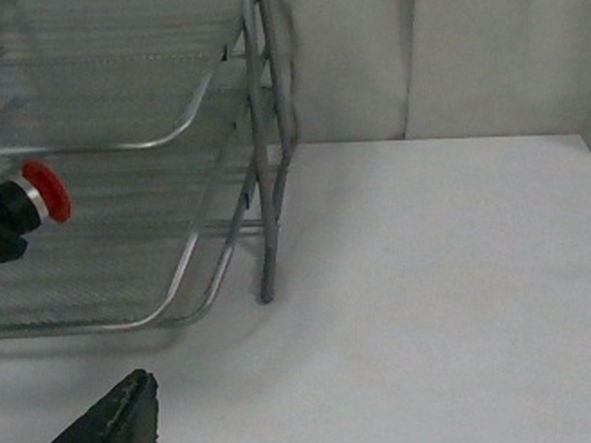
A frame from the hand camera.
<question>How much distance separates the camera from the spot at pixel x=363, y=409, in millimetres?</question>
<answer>446 millimetres</answer>
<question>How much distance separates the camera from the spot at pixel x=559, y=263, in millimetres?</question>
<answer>559 millimetres</answer>
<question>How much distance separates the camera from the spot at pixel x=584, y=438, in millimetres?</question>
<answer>410 millimetres</answer>
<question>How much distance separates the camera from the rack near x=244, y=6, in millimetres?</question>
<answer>542 millimetres</answer>
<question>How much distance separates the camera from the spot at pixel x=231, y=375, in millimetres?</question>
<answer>483 millimetres</answer>
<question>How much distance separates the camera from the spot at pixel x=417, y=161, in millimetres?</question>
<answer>713 millimetres</answer>
